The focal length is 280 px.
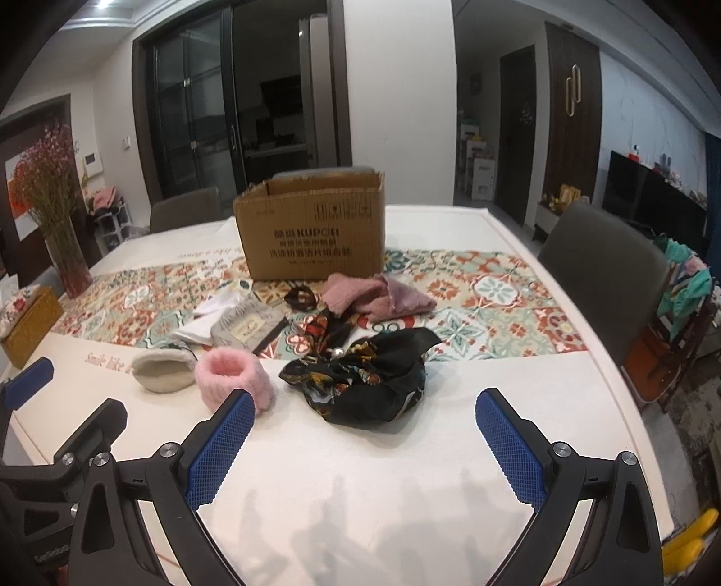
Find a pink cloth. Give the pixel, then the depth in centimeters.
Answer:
(376, 295), 38.0 centimeters

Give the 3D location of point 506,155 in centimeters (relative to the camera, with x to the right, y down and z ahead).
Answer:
(176.5, -193.5, 275.4)

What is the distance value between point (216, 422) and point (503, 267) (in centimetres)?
52.0

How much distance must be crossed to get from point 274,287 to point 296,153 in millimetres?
3339

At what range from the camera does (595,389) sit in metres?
0.248

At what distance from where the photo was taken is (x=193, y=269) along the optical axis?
21.43 inches

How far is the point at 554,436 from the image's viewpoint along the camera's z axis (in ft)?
0.709

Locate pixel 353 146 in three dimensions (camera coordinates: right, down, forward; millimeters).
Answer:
(-65, -928, 1375)

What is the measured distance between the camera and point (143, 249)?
2.381 ft

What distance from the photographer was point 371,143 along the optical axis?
1358 mm

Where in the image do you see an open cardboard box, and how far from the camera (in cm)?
(312, 235), 40.3 cm

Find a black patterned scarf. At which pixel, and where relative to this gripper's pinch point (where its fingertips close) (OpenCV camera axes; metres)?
(366, 383), offset (0.000, 0.035, 0.138)

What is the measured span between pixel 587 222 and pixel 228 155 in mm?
1947

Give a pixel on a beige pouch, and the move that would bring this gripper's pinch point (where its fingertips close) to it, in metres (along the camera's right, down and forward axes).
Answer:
[164,370], offset (-0.254, 0.039, 0.149)

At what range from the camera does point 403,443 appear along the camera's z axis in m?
0.235

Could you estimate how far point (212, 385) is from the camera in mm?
234

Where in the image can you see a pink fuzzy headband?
[233, 377]

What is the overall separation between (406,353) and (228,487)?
216 millimetres

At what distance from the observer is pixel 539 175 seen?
2.091 meters

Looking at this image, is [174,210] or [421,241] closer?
[421,241]

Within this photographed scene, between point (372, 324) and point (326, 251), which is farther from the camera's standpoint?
point (326, 251)

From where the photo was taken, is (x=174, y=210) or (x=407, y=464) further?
(x=174, y=210)
